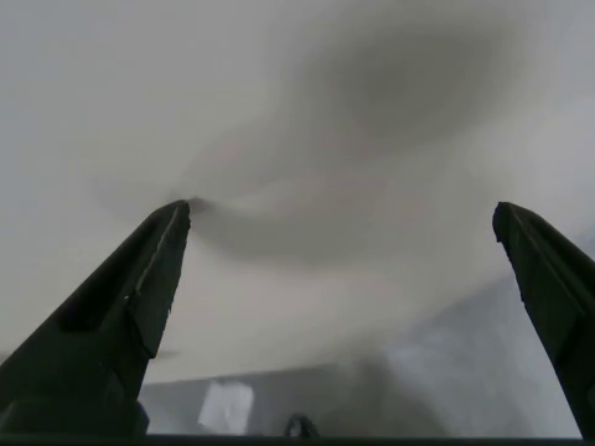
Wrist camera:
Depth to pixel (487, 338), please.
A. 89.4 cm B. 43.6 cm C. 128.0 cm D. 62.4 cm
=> D
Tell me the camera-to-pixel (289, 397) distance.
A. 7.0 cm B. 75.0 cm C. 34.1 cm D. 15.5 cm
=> B
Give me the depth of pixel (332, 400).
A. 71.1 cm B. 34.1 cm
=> A
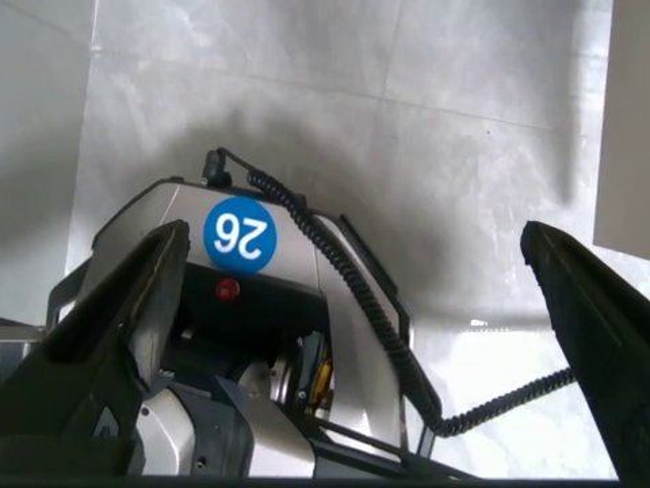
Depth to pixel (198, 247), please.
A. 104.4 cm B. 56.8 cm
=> B
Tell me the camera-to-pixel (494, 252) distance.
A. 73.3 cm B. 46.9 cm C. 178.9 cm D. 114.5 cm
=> A
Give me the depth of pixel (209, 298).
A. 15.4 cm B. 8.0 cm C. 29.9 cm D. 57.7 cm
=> D
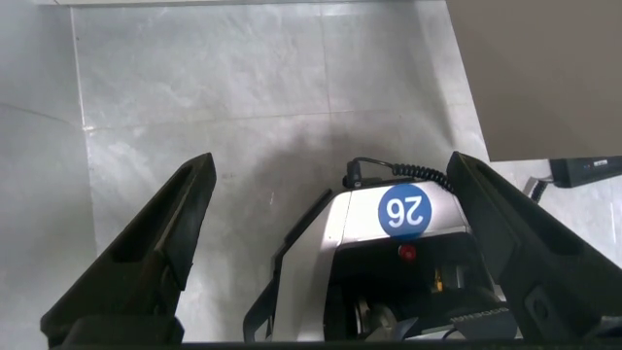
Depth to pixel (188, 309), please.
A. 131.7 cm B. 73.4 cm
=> B
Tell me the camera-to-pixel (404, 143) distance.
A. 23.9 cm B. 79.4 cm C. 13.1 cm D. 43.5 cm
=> B
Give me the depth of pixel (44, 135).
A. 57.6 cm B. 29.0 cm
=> A
